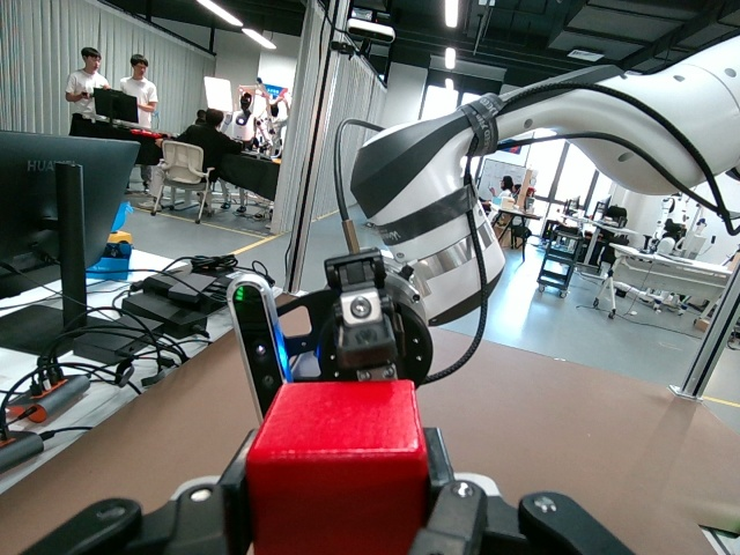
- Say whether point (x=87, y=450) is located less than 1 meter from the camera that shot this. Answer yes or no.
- Yes.
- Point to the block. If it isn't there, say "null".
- (x=335, y=461)
